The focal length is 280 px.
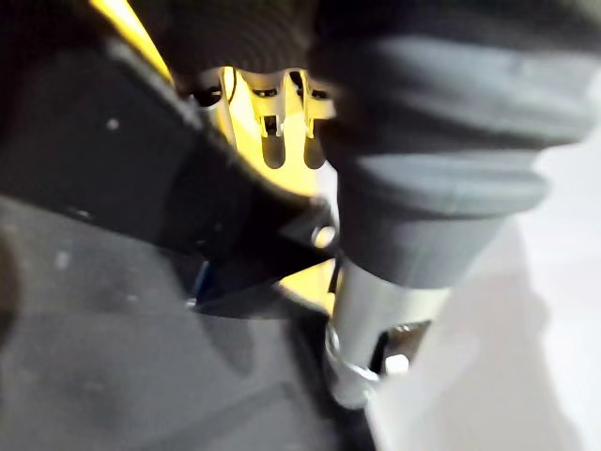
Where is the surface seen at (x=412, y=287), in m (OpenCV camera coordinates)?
(0.025, 0.013, 0.068)

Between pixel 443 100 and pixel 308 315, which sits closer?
pixel 443 100

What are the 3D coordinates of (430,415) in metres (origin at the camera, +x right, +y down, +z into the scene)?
(0.184, 0.278, 0.432)

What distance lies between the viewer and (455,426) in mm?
423

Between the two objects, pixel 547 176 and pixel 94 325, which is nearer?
pixel 94 325

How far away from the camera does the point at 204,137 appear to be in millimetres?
94

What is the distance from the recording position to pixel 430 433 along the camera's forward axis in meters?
0.43

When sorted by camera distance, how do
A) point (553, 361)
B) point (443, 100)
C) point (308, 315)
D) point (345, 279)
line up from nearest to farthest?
1. point (443, 100)
2. point (345, 279)
3. point (308, 315)
4. point (553, 361)

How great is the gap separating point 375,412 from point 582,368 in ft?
1.03

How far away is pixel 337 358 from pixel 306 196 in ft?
0.22

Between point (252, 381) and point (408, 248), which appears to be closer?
point (408, 248)

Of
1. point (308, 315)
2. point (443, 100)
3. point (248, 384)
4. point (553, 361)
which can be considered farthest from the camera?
point (553, 361)

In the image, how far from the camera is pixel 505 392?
16.70 inches

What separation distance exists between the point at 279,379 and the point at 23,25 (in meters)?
0.15

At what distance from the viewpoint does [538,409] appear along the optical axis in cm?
41.2

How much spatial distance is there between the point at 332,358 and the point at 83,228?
9.4 centimetres

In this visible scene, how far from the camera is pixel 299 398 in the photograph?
120 millimetres

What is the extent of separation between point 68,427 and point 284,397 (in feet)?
0.23

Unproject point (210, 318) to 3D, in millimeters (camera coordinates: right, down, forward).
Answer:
(-39, 34, 111)

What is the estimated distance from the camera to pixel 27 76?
87 millimetres

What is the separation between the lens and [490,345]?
17.44 inches

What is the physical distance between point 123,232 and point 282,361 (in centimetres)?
10.8

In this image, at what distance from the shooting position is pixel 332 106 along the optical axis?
63 mm
